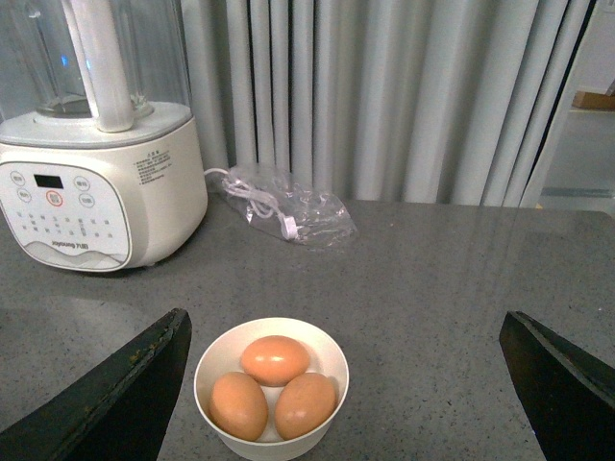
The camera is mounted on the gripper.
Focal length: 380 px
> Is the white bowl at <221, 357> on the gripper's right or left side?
left
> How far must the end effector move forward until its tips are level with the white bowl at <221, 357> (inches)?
5.8 in
